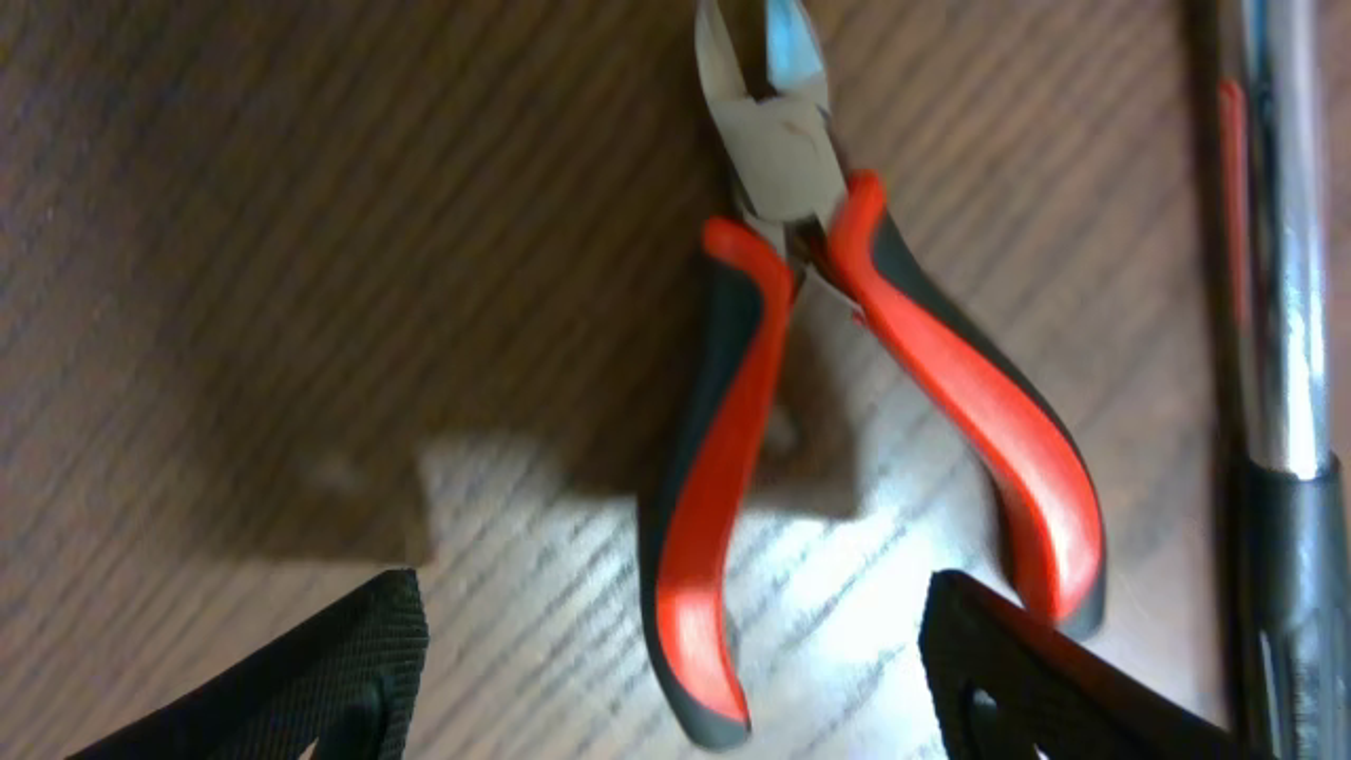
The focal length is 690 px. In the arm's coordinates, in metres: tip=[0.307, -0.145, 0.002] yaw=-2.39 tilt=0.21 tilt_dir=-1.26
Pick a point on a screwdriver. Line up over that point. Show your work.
Screwdriver: at (1288, 524)
Where the gripper would land: (664, 607)
Error right in the image ≈ 0.098 m
Error up in the image ≈ 0.008 m
Image right, in the arm's axes = (cos(yaw), sin(yaw)) = (cos(-2.39), sin(-2.39)) = (-0.731, -0.683)
Image up, in the arm's axes = (-sin(yaw), cos(yaw)) = (0.683, -0.731)
Move = error right · image right + error up · image up = 0.098 · (-0.731, -0.683) + 0.008 · (0.683, -0.731) = (-0.066, -0.073) m
Target = tip + move = (0.307, -0.145) + (-0.066, -0.073) = (0.241, -0.218) m
Distance to move = √((-0.066)² + (-0.073)²) = 0.098 m
Lined up before moving (within 0.02 m)? 0.098 ≥ 0.02, so no
